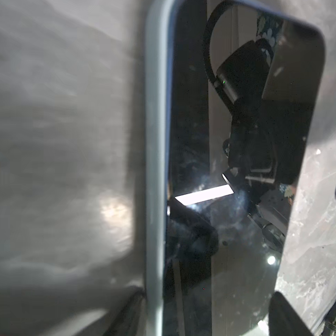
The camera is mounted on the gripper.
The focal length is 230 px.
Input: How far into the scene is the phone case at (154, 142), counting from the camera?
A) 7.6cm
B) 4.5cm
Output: A)
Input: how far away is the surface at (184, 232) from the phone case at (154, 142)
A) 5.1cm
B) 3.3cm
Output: B)
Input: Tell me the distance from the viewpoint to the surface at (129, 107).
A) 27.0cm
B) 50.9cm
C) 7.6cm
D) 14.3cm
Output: C)
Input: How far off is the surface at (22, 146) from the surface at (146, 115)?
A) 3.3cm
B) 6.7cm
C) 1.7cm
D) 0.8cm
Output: A)
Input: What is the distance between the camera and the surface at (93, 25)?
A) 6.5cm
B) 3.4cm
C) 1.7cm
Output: A)
